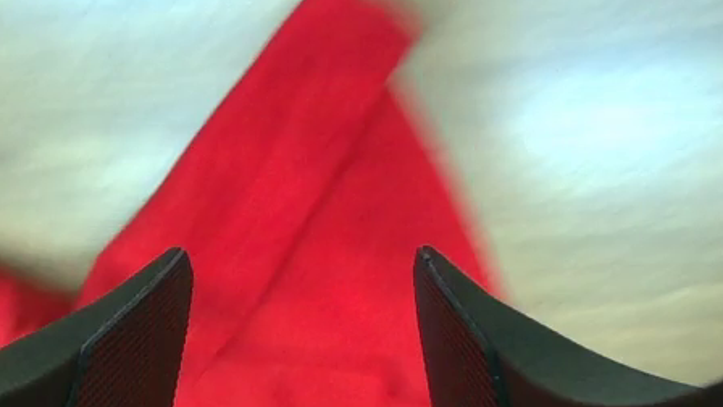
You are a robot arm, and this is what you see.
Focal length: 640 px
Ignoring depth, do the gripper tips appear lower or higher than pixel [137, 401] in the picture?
higher
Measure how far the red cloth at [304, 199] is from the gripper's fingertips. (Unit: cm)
7.2
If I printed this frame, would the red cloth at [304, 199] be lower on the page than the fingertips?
no
